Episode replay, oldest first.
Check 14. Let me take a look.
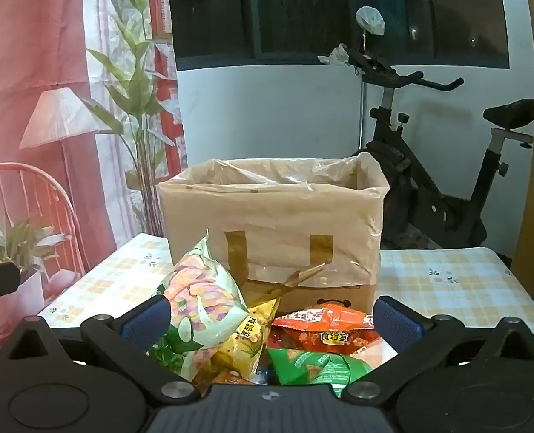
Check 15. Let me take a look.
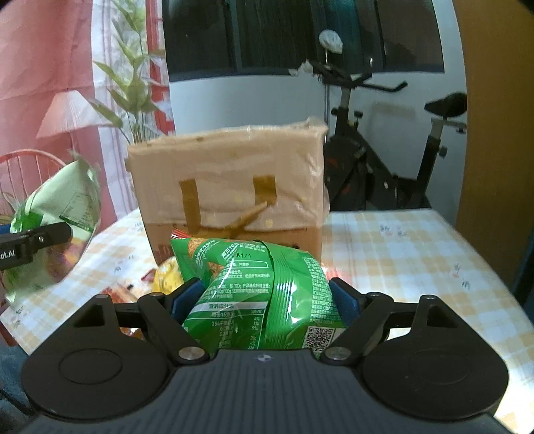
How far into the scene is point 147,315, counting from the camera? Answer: 7.2 cm
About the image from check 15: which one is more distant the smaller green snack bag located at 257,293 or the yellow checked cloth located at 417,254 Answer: The yellow checked cloth
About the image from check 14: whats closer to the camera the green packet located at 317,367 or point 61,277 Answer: The green packet located at 317,367
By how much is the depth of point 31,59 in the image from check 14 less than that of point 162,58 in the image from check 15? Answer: 32.4 cm
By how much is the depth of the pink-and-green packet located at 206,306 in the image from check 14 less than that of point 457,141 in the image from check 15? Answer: 66.6 cm
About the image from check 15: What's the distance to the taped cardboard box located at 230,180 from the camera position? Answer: 31.8 cm
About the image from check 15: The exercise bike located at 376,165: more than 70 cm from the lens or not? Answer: Yes
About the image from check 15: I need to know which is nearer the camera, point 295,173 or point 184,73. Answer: Point 295,173
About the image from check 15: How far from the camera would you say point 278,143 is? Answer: 28.4 cm
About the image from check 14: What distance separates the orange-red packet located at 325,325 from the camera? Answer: 33.6 cm
